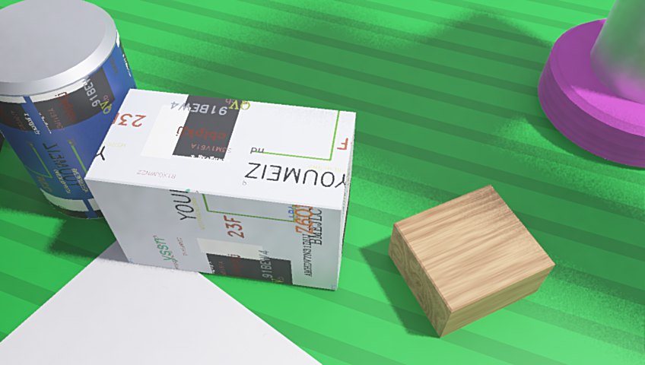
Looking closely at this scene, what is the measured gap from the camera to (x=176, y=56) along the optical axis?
433 millimetres

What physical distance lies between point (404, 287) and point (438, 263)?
3.6cm

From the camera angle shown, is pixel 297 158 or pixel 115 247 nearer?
pixel 297 158

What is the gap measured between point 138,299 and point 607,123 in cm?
29.8

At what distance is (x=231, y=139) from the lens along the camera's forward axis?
10.74 inches

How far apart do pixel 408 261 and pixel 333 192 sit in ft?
0.241

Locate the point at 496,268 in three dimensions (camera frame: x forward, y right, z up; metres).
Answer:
(0.285, 0.088, -0.044)

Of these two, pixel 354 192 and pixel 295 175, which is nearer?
pixel 295 175

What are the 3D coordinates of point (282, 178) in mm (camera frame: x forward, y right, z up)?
(258, -18, 2)

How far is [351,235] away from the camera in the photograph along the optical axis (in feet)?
1.100

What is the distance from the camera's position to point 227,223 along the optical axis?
272 mm

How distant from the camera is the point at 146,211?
273mm

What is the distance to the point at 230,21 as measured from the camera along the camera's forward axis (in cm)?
45.9

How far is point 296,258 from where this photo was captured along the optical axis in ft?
0.948

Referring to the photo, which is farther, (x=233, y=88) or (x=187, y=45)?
(x=187, y=45)

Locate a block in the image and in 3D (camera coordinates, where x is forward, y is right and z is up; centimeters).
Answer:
(467, 258), at (28.8, 7.4, -3.9)

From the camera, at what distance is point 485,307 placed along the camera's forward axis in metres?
0.291
